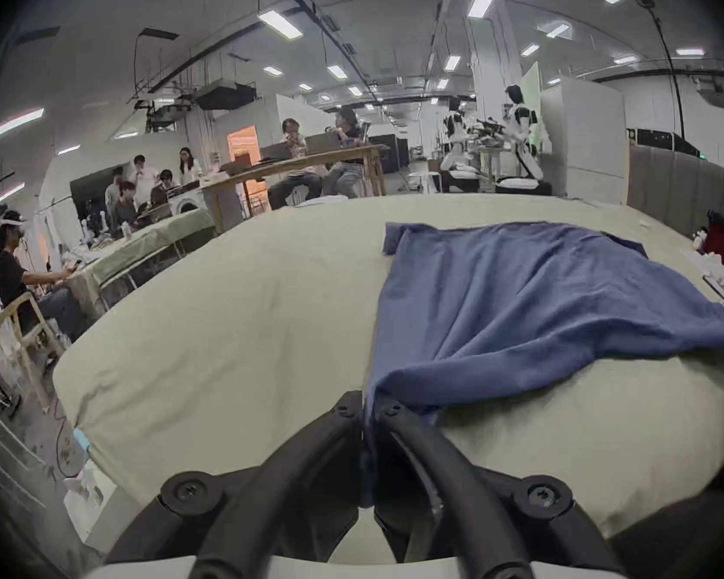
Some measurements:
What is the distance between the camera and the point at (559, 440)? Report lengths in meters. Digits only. 0.102
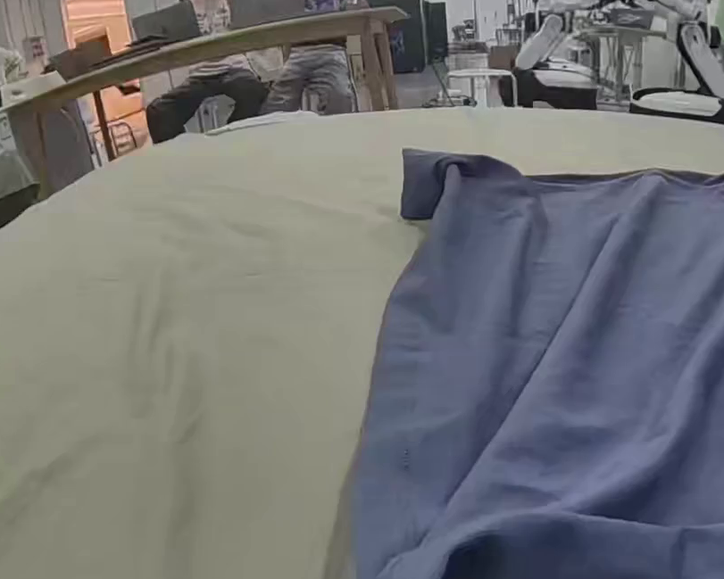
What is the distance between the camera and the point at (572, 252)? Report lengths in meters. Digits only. 0.322
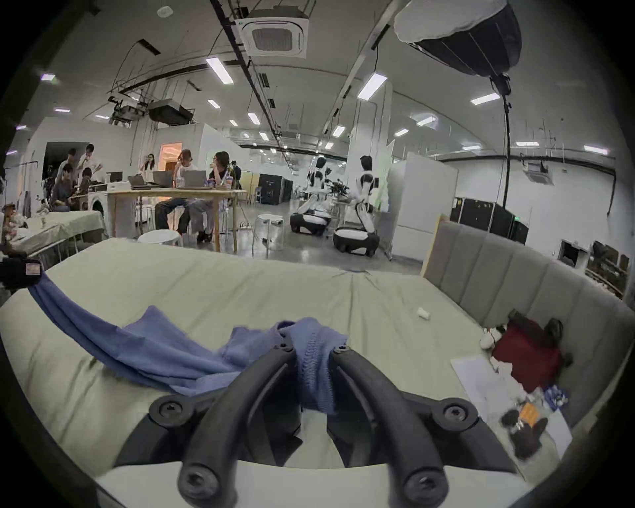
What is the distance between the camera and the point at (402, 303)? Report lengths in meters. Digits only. 0.656
